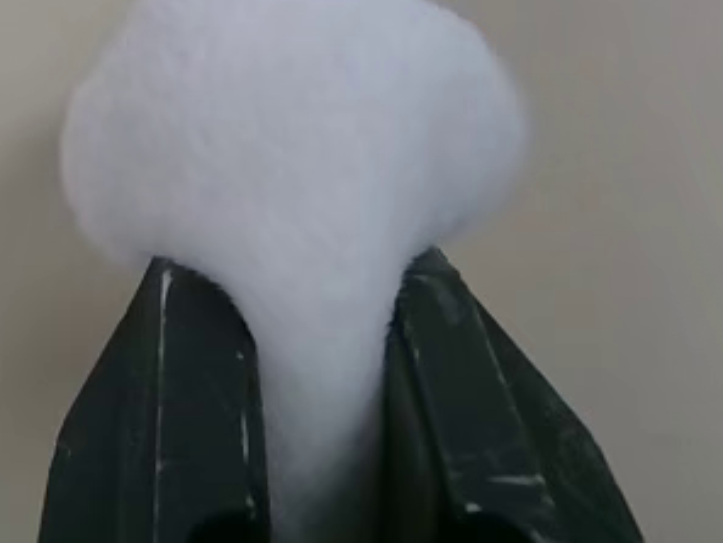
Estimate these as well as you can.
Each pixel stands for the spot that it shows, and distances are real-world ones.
distance from pixel x=473, y=349 to pixel x=478, y=64 is roughly 1 in
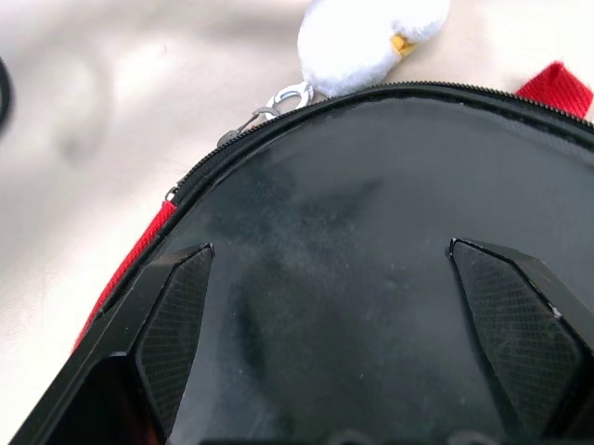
distance from pixel x=565, y=340 to the white fluffy charm at pixel x=371, y=35 is roughly 5 in
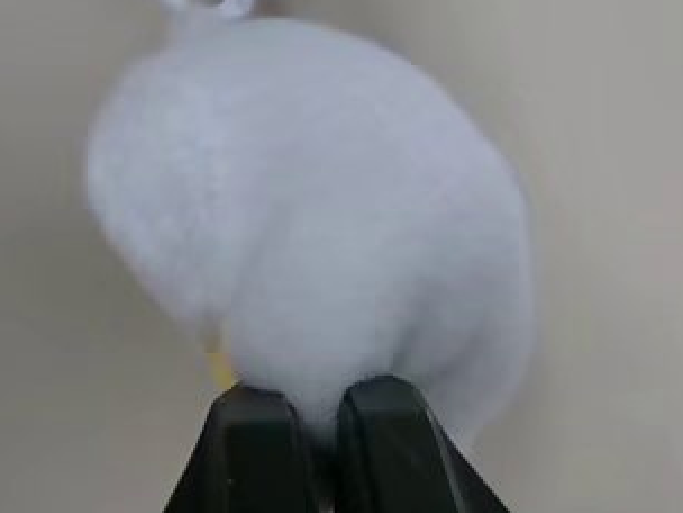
distance from the white pompom at pixel x=297, y=217 to pixel x=461, y=390 is roughly 1 in
